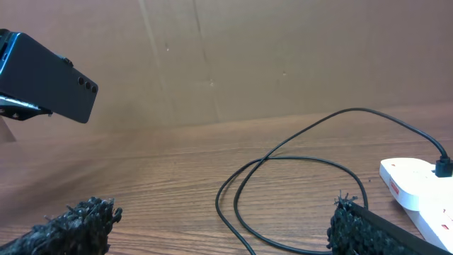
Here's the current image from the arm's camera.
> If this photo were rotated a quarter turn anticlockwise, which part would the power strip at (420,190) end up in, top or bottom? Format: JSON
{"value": "top"}
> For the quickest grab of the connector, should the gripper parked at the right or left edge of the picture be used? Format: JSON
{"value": "right"}
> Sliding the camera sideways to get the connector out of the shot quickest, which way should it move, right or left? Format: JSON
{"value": "left"}
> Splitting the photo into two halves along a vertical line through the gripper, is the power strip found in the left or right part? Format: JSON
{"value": "right"}
